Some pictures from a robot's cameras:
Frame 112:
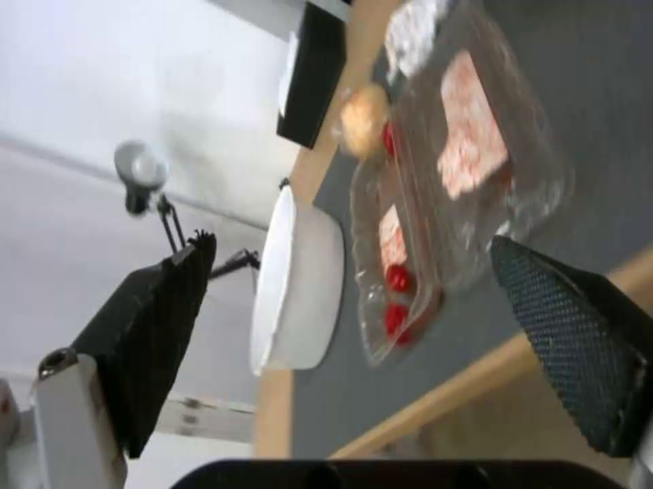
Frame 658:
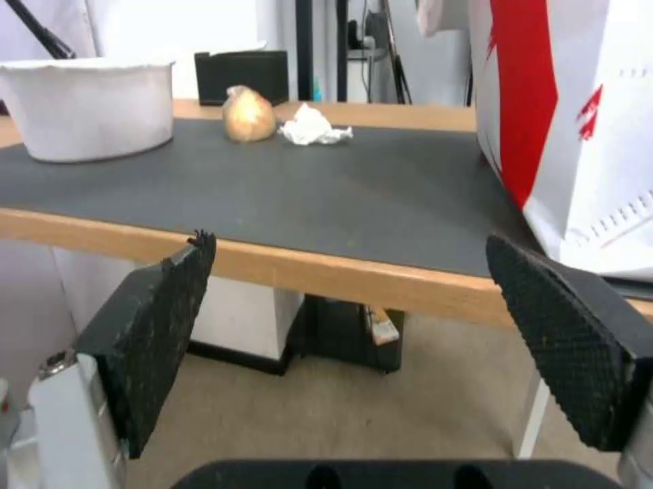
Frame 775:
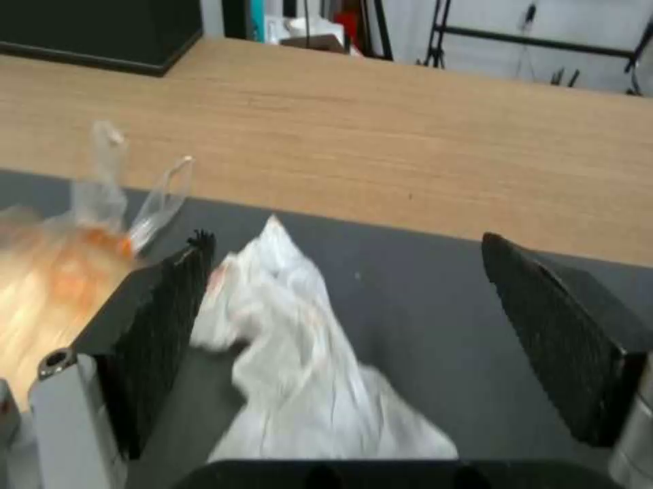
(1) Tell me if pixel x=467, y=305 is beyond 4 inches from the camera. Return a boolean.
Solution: True
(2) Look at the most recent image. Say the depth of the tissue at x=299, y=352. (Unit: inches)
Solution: 6.1
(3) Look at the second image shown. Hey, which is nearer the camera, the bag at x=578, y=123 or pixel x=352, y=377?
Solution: bag at x=578, y=123
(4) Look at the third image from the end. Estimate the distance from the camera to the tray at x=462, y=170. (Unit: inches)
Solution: 11.0
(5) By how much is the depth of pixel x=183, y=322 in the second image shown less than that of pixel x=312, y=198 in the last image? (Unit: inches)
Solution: 6.1
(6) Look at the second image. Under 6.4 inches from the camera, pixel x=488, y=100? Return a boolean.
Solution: False
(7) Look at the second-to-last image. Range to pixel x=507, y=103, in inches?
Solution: 10.1
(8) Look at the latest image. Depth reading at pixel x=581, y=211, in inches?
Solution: 11.4
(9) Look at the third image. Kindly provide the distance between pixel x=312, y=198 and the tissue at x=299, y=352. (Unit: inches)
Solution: 4.8
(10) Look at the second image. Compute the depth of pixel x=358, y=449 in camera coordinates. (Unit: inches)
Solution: 42.2
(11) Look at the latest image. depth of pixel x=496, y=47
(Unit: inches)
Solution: 96.0
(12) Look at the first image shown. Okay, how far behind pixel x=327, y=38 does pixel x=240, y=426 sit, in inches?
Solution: 17.5
